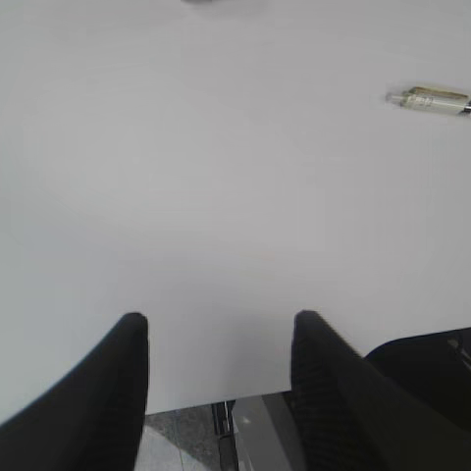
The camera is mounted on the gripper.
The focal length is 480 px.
How far should I advance the hand so its fingertips are level with the pen near column 420, row 98? (in m)
0.253 metres
what in-plane offset gets the end effector aligned with the pen near column 420, row 98 in the wrist cam view
(in m)
0.143 metres right and 0.029 metres up
